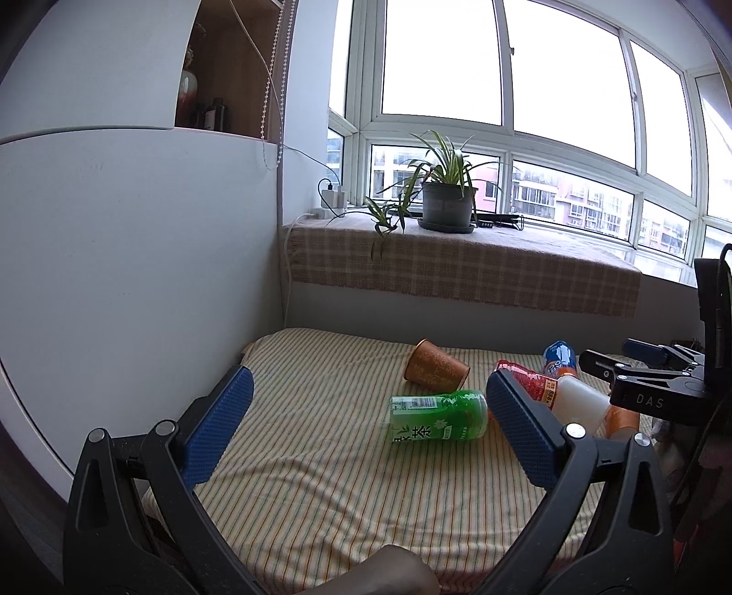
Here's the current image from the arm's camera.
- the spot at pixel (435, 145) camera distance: 114.3 centimeters.
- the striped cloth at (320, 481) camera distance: 25.1 centimeters.
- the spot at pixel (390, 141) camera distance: 116.6 centimeters.
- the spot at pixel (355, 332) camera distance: 66.3 centimeters.
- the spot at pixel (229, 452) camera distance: 26.6 centimeters.
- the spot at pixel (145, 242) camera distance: 27.5 centimeters.
